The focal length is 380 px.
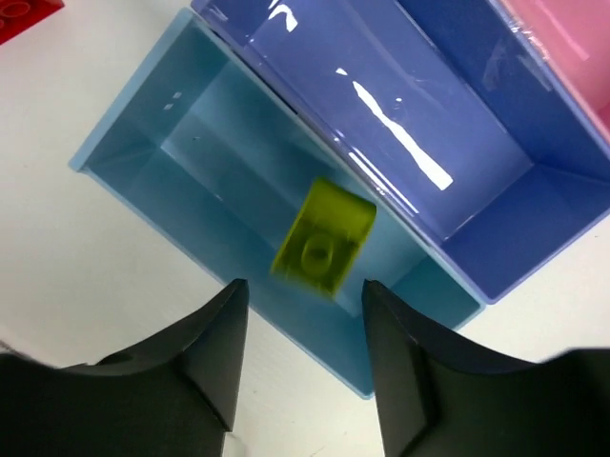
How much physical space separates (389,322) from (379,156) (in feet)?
0.42

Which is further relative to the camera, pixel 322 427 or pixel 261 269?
pixel 322 427

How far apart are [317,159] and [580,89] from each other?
0.472 feet

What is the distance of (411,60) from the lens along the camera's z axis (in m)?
0.19

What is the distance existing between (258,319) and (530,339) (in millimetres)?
183

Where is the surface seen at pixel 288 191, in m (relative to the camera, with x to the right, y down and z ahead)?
(-0.014, -0.024, 0.215)

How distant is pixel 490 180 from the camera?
0.695ft

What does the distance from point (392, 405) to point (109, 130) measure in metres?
0.13

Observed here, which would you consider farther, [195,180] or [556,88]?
[195,180]

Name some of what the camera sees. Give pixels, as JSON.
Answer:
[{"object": "blurred yellow brick", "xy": [324, 234]}]

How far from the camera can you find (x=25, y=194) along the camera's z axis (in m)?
0.22

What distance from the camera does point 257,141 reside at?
206 mm

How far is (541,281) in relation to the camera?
0.24 m

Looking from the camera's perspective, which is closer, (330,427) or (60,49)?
(60,49)

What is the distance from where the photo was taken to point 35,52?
0.19 meters

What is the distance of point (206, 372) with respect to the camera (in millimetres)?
84

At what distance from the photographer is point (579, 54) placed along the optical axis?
19.1cm

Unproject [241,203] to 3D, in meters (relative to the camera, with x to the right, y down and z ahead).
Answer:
(-0.041, -0.017, 0.218)
